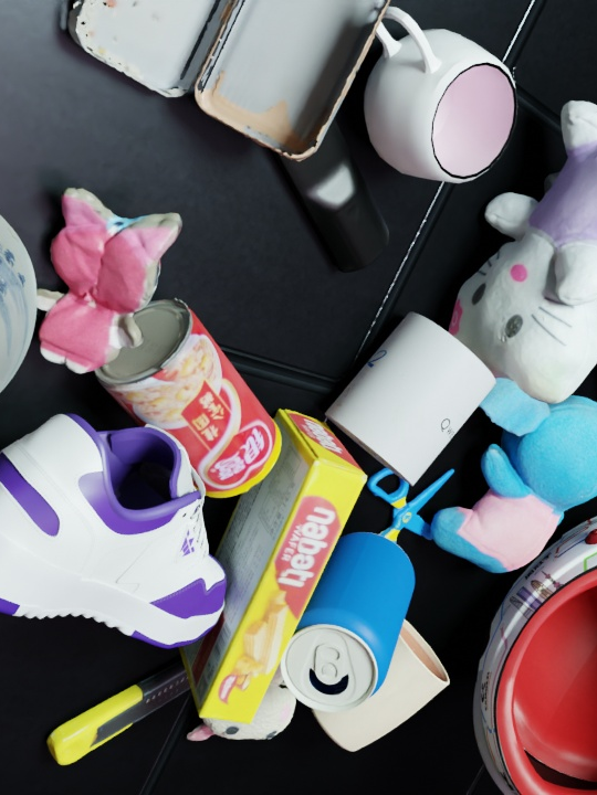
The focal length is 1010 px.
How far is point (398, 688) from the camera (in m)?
0.835
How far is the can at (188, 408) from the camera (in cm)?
62.0
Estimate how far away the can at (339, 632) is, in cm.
76.2
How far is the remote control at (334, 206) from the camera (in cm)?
64.0
